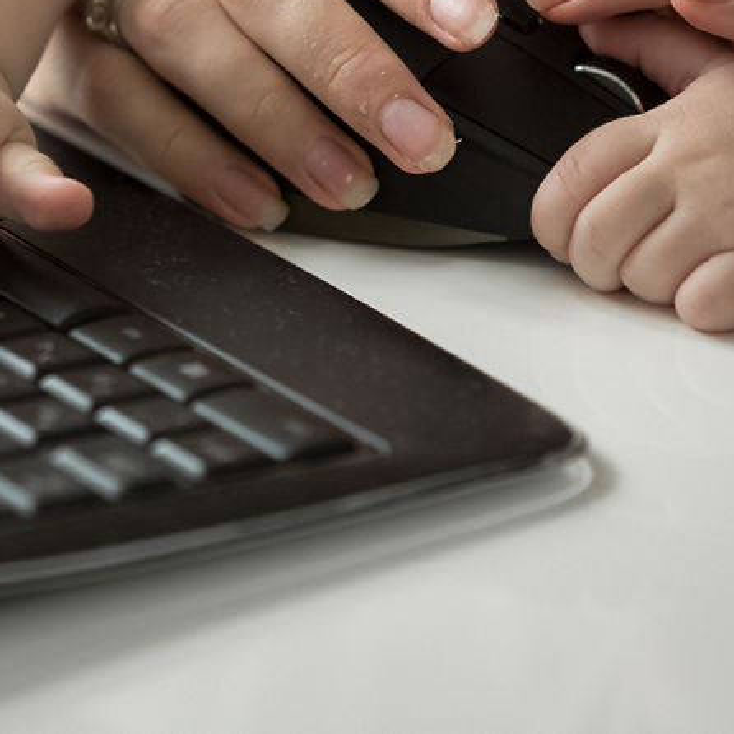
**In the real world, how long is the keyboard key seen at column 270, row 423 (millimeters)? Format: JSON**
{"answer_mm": 26}

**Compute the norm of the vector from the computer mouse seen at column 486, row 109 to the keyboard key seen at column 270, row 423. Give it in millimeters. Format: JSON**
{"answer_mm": 111}

